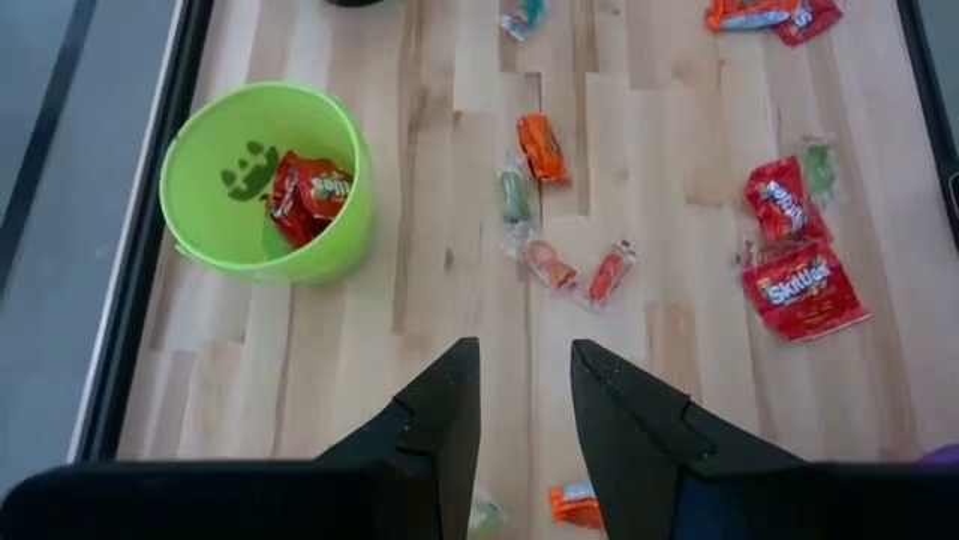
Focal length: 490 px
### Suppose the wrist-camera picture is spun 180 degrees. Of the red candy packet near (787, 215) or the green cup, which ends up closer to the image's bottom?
The green cup.

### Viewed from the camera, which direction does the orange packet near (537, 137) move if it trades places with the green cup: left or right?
Left.

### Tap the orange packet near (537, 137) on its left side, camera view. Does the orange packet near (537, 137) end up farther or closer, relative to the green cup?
Farther.

